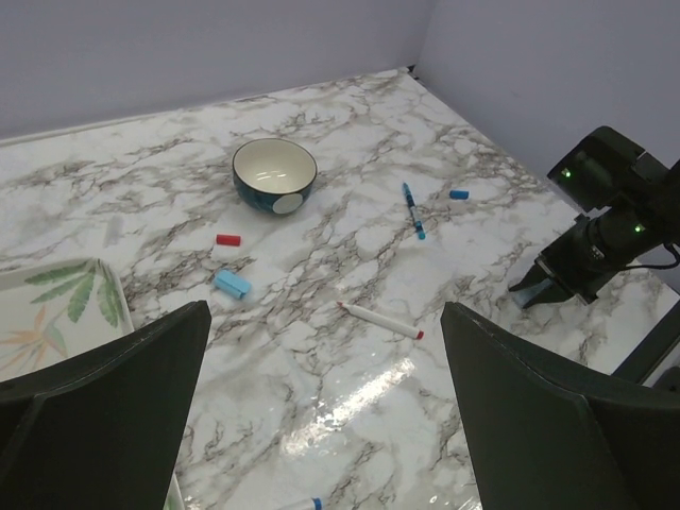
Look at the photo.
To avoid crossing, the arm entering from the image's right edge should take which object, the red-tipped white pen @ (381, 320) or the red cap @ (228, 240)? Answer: the red-tipped white pen
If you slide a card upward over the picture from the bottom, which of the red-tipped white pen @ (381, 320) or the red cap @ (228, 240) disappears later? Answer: the red cap
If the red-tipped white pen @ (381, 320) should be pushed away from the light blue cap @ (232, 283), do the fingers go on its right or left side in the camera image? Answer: left
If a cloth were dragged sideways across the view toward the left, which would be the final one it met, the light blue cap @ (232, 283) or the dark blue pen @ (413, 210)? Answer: the light blue cap
